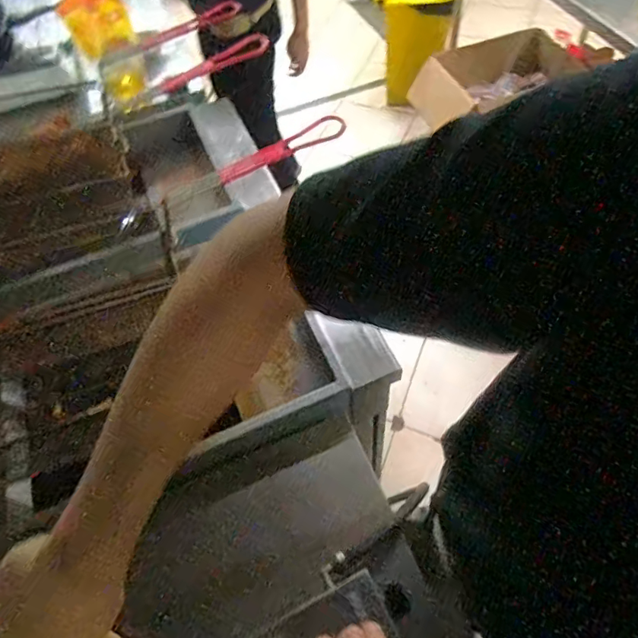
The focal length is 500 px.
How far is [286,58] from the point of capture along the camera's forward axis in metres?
1.503

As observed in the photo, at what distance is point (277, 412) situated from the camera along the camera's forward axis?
0.798 meters

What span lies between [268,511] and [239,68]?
1343 mm

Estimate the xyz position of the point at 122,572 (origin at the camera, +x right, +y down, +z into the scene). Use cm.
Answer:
(-23.6, 30.2, 62.2)

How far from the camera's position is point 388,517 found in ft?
2.510

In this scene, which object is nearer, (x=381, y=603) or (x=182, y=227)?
(x=381, y=603)

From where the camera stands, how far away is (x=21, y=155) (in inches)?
37.67

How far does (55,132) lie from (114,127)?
0.112 m

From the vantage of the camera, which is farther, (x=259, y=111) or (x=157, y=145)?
(x=259, y=111)

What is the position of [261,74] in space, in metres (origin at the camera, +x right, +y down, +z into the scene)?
(-0.182, -0.767, 1.551)

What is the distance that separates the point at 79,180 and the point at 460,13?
6.045 feet

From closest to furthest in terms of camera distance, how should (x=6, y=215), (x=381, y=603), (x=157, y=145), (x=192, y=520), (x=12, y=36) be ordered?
(x=381, y=603) → (x=192, y=520) → (x=6, y=215) → (x=157, y=145) → (x=12, y=36)

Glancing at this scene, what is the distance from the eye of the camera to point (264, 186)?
1.006 metres

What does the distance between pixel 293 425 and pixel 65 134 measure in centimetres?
74.1

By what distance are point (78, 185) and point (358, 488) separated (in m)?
0.780

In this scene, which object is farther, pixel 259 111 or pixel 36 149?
pixel 259 111

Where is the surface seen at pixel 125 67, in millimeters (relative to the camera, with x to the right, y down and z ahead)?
(-472, -615, 1209)

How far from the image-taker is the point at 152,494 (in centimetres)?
70.0

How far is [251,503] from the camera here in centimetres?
74.4

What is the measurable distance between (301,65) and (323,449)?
3.981 feet

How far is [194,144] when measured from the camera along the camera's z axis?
3.702 feet

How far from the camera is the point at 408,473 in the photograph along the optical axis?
158.6 centimetres

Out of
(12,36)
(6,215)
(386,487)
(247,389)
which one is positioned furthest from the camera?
(386,487)
